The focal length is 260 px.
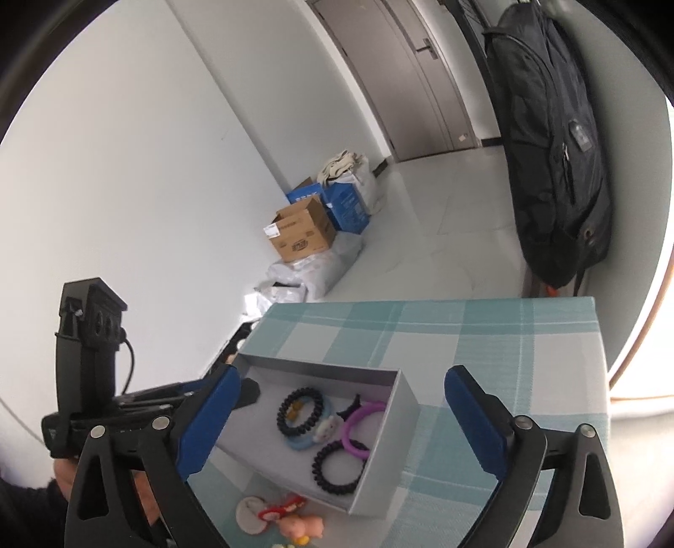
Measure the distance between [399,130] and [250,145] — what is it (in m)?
1.57

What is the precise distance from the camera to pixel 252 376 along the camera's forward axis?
268mm

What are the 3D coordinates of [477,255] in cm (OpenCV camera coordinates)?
(52.2, -14.6, 91.1)

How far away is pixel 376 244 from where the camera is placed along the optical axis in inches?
51.10

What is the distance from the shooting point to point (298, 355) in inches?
12.16

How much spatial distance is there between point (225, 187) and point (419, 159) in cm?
183.8

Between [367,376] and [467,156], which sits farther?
[467,156]

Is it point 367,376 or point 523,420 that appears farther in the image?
point 367,376

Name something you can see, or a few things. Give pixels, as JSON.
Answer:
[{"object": "black cable", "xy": [132, 361]}]

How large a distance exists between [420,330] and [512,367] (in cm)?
10.3

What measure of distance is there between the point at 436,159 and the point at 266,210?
1.57 m

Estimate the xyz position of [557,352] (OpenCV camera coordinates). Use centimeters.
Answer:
(17.9, 4.9, 15.8)

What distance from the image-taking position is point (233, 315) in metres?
1.12

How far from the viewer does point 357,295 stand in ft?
3.49

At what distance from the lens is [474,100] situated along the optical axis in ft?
4.95

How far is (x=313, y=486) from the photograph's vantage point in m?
0.17

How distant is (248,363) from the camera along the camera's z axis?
26.5 centimetres

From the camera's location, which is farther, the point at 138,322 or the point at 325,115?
the point at 325,115
